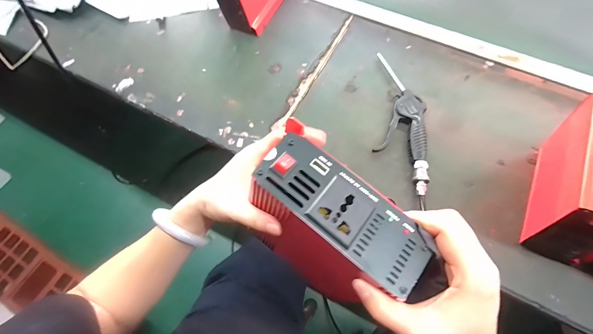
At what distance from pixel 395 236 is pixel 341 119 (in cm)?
30.2

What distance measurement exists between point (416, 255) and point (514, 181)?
344 millimetres

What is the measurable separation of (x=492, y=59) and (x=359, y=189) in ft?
1.629

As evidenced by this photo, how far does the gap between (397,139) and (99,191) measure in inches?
53.28

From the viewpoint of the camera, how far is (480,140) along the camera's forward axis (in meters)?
0.475

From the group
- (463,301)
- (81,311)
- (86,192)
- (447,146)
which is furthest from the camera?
(86,192)

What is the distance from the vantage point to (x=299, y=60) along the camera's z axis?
21.46 inches

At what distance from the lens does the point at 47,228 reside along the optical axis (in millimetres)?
1152

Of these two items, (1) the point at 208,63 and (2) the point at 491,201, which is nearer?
(2) the point at 491,201

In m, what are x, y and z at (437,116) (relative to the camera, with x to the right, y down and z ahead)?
(0.247, -0.088, 0.493)

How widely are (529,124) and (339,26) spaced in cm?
38.9

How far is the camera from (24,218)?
3.648 ft

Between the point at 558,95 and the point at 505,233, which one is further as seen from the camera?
the point at 558,95

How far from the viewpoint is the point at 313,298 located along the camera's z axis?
40.60 inches

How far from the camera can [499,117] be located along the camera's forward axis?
0.484m

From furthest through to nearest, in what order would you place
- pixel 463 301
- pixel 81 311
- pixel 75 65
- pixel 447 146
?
1. pixel 75 65
2. pixel 447 146
3. pixel 81 311
4. pixel 463 301

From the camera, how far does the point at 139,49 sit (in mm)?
548

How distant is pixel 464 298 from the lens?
19.7 cm

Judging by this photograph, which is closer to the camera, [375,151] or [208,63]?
[375,151]

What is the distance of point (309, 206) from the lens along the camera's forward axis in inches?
8.34

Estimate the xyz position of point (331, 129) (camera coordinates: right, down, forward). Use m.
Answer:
(0.060, -0.064, 0.477)

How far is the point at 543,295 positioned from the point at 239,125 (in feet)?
1.674

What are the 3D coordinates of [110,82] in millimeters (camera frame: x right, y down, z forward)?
(-343, -156, 518)
